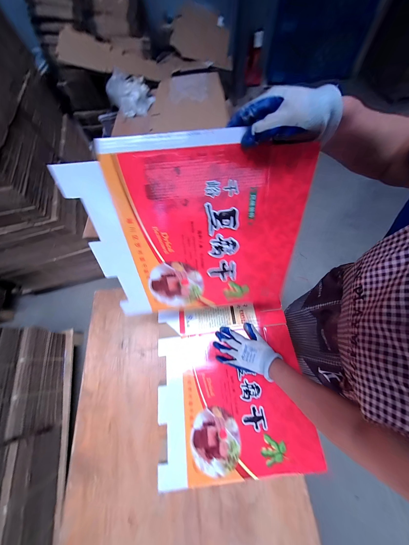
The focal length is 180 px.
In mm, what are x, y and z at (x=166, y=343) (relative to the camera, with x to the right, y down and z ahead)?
(-123, 230, 586)

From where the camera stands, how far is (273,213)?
33.8 centimetres

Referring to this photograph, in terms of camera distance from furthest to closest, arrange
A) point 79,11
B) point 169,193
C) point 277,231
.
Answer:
1. point 79,11
2. point 277,231
3. point 169,193

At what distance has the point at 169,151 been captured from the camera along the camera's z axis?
272 mm

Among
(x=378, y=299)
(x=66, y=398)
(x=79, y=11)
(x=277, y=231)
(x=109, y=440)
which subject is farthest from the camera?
(x=79, y=11)

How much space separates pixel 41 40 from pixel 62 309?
7.526 feet

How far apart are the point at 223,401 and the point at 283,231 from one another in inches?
18.78

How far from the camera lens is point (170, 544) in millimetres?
395

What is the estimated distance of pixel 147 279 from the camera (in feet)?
1.365

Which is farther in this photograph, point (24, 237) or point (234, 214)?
point (24, 237)

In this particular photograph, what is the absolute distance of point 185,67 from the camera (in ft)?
6.346

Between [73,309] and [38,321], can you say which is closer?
[38,321]

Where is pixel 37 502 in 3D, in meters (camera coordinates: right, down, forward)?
(-0.767, 1.053, 0.832)

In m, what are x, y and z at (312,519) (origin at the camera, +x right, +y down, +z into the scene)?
(0.244, 0.556, 0.408)

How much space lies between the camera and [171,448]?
47.4cm

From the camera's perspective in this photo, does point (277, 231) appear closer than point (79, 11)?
Yes

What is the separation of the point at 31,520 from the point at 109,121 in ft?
9.099

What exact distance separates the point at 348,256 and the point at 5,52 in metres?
2.469

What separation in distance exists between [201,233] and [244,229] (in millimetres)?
84

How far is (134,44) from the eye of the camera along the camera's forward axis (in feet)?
5.297

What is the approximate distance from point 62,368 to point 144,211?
133.2 cm

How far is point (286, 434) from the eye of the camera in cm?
47.2

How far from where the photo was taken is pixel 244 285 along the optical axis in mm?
447
